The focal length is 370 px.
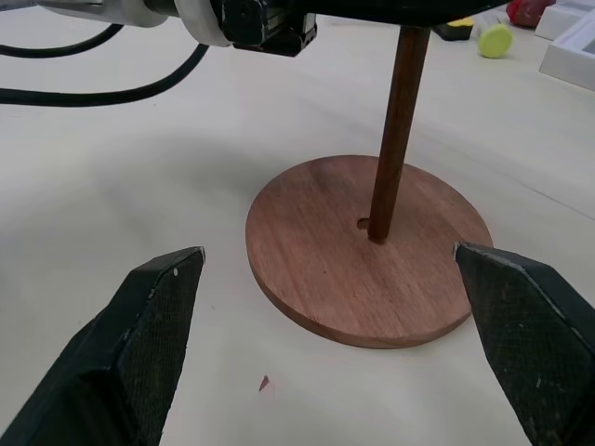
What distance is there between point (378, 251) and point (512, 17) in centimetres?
51.9

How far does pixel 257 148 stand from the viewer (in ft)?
0.953

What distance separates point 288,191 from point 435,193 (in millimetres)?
97

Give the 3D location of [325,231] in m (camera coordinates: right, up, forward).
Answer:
(0.020, -0.005, 0.217)

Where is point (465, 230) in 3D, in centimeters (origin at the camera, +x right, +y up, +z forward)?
(10.3, -0.5, 21.7)

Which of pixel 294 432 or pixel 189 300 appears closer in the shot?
pixel 189 300

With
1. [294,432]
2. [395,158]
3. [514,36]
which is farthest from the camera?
[514,36]

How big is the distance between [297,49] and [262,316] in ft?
0.405

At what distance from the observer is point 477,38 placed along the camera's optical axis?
1.624ft

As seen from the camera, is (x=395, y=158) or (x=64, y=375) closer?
(x=64, y=375)

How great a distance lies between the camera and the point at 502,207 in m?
0.247

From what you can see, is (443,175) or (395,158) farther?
(443,175)

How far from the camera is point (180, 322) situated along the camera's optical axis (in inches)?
3.29

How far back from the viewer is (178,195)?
0.249m

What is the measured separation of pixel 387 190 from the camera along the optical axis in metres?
0.188

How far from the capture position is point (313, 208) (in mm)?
231

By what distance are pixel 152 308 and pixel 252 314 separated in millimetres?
121

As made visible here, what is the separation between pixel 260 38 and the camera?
11.3 centimetres

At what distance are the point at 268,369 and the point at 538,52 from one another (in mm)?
532

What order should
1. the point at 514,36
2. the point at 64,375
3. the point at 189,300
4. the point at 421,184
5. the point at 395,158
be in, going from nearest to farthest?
the point at 64,375 < the point at 189,300 < the point at 395,158 < the point at 421,184 < the point at 514,36

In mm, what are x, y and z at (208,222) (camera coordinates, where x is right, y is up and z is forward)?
(-53, 0, 231)

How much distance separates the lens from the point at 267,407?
0.151 metres

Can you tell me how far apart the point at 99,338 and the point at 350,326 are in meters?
0.129
